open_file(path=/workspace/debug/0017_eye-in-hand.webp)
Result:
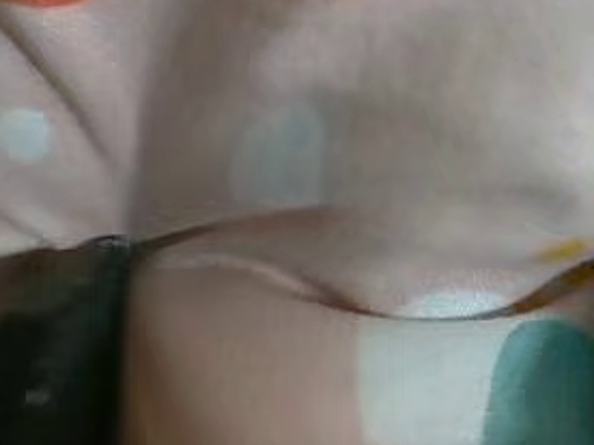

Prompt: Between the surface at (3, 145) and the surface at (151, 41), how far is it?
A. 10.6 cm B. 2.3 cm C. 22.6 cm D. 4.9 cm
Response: B. 2.3 cm

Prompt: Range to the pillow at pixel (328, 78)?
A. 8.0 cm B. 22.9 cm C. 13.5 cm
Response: A. 8.0 cm

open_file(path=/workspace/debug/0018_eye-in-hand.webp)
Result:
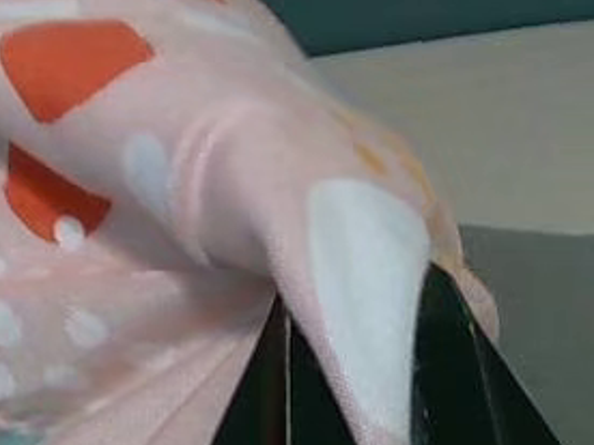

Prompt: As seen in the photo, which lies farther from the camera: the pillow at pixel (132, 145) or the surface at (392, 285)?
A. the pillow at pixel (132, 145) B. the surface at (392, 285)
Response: A. the pillow at pixel (132, 145)

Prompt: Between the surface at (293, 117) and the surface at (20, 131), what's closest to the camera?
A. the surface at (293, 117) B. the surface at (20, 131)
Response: A. the surface at (293, 117)

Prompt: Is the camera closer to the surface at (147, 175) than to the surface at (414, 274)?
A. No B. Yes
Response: A. No

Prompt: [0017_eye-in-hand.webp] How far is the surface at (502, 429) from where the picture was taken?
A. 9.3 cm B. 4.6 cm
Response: A. 9.3 cm

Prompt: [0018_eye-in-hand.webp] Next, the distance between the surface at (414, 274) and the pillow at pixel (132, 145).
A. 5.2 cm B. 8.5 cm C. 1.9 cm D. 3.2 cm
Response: A. 5.2 cm

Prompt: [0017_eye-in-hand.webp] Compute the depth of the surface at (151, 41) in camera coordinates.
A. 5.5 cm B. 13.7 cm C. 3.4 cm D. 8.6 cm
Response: D. 8.6 cm

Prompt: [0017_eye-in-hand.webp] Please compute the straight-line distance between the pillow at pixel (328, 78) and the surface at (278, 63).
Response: 0.5 cm

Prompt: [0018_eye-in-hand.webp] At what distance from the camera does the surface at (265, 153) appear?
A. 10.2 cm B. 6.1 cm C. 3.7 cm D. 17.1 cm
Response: A. 10.2 cm

